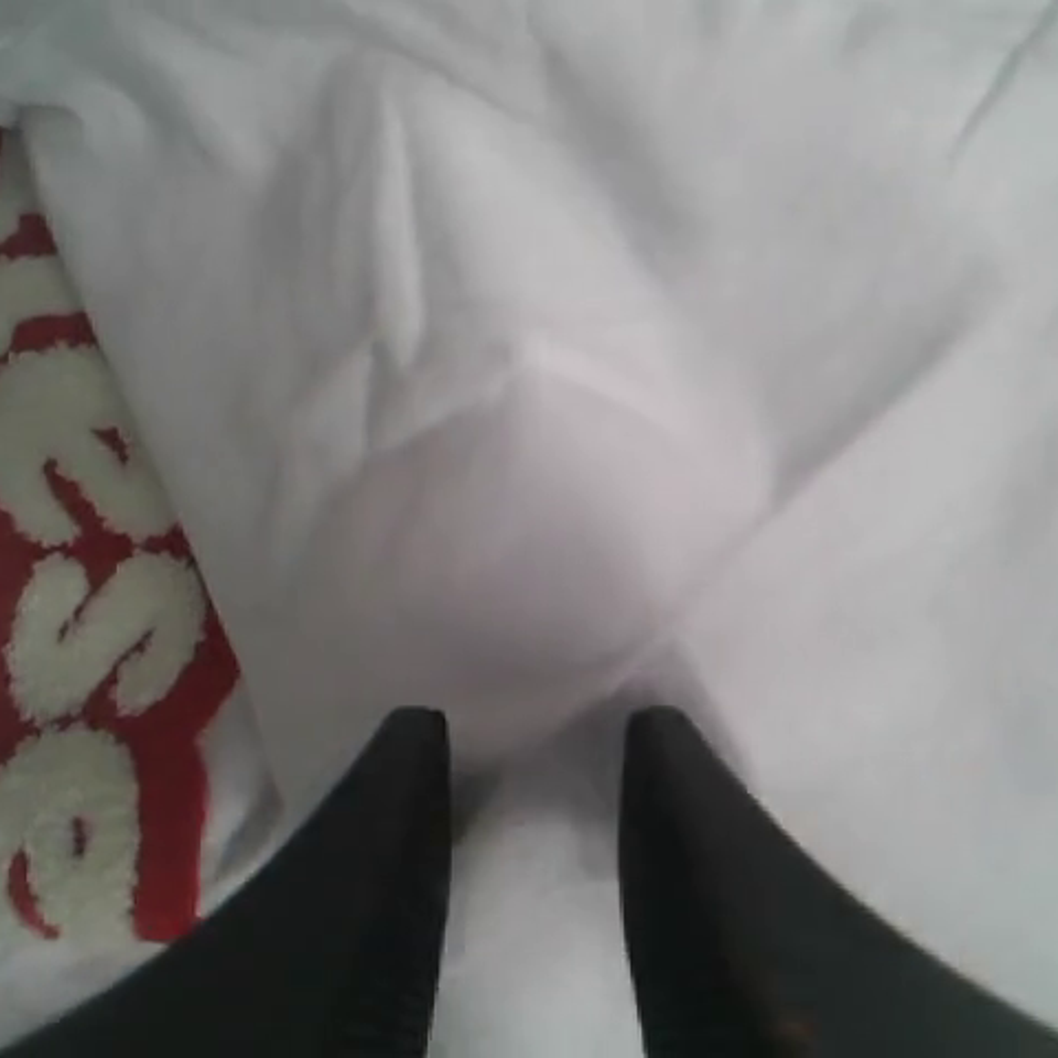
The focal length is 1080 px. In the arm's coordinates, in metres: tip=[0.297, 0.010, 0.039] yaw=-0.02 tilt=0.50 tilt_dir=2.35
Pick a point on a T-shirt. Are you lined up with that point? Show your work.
T-shirt: at (713, 331)
Going straight down, the gripper lands at: (634, 695)
Gap right in the image ≈ 0.010 m
Gap up in the image ≈ 0.054 m
Image right, in the arm's axes = (cos(yaw), sin(yaw)) = (cos(-0.02), sin(-0.02)) = (1.000, -0.020)
Image up, in the arm's axes = (-sin(yaw), cos(yaw)) = (0.020, 1.000)
Move = gap right · image right + gap up · image up = 0.010 · (1.000, -0.020) + 0.054 · (0.020, 1.000) = (0.011, 0.054) m
New position = tip + move = (0.297, 0.010) + (0.011, 0.054) = (0.308, 0.064) m
Length of the move = √(0.011² + 0.054²) = 0.055 m
Lined up (within 0.02 m)? 0.055 ≥ 0.02, so no
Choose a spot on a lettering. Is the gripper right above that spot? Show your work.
Lettering: at (62, 640)
Going straight down, the gripper lands at: (634, 695)
Gap right in the image ≈ -0.113 m
Gap up in the image ≈ -0.001 m
Image right, in the arm's axes = (cos(yaw), sin(yaw)) = (cos(-0.02), sin(-0.02)) = (1.000, -0.020)
Image up, in the arm's axes = (-sin(yaw), cos(yaw)) = (0.020, 1.000)
Move = gap right · image right + gap up · image up = -0.113 · (1.000, -0.020) + (-0.001) · (0.020, 1.000) = (-0.113, 0.001) m
New position = tip + move = (0.297, 0.010) + (-0.113, 0.001) = (0.184, 0.011) m
Length of the move = √((-0.113)² + 0.001²) = 0.113 m
Lined up (within 0.02 m)? 0.113 ≥ 0.02, so no
